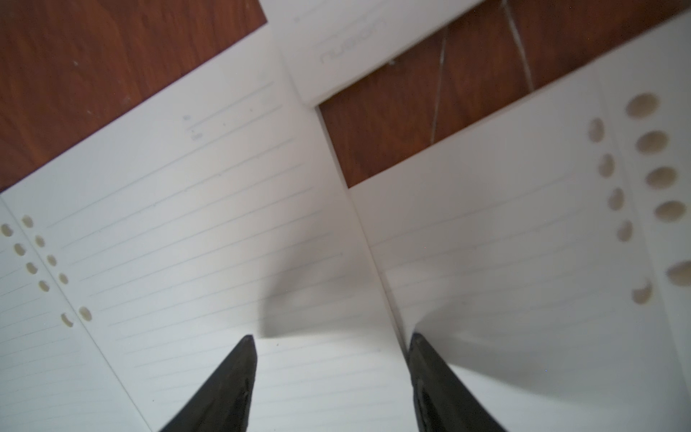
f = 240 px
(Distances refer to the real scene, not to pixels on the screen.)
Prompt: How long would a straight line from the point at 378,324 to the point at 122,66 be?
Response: around 12.9 cm

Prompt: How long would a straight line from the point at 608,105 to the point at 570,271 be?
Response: around 4.7 cm

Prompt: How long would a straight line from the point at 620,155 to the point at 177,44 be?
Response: around 13.8 cm

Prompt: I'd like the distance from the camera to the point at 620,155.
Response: around 6.8 cm

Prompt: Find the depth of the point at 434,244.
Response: around 8.4 cm

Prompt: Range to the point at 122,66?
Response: around 8.6 cm

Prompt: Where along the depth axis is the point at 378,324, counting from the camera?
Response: around 9.5 cm

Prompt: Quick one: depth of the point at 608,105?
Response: around 6.6 cm

